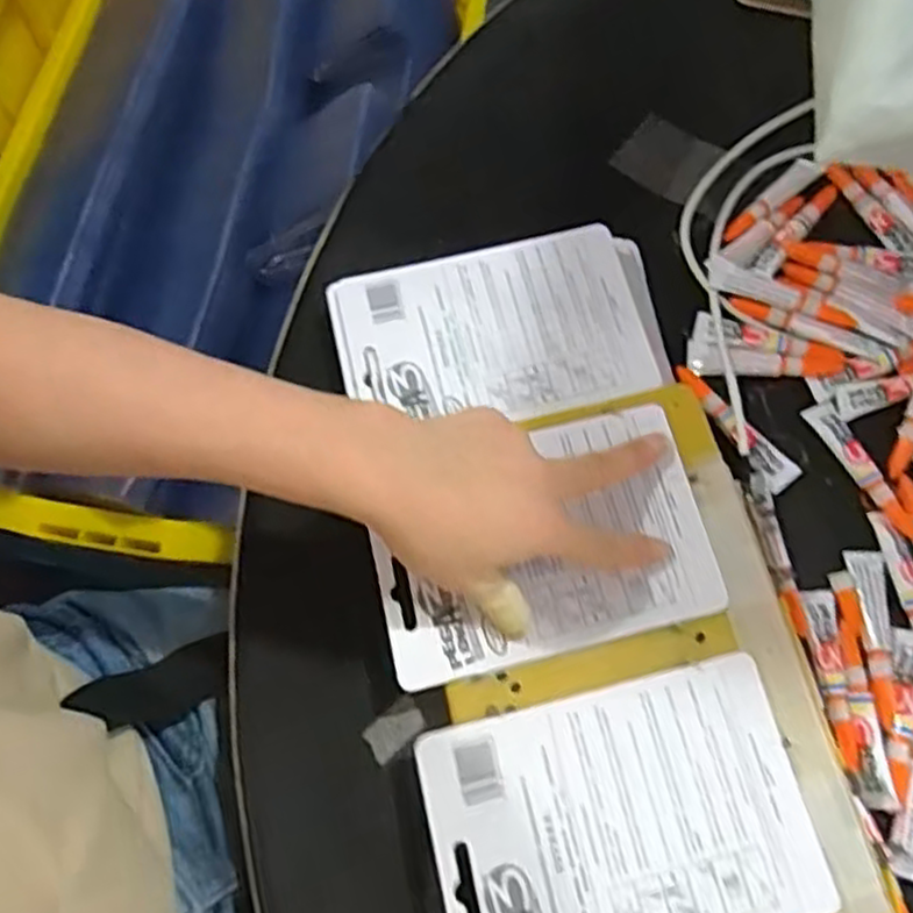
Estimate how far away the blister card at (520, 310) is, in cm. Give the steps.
Edge pixels: (340, 370), (651, 301)
Physical span ≈ 18.0 cm
Span in pixels = √((651 − 340)² + (370 − 301)²) = 319 px
Focal length ≈ 830 px
Depth = focal length × physical span ÷ span in pixels = 830 × 18.0 ÷ 319 = 46.8 cm
